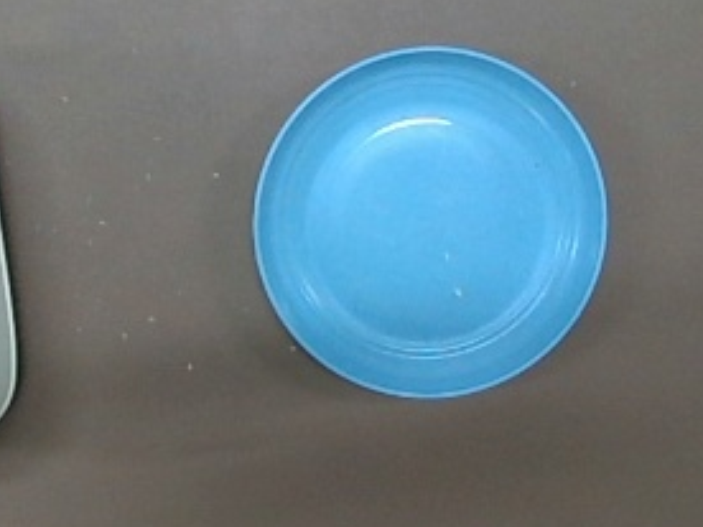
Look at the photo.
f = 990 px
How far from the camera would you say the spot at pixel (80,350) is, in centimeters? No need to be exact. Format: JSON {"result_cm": 58}
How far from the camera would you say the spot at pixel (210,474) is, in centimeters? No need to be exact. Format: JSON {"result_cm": 60}
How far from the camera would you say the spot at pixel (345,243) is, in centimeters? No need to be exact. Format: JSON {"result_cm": 57}
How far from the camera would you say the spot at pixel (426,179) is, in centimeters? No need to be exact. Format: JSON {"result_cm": 57}
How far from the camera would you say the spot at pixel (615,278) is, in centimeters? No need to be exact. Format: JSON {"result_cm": 59}
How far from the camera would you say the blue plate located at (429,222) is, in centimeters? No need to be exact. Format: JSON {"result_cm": 57}
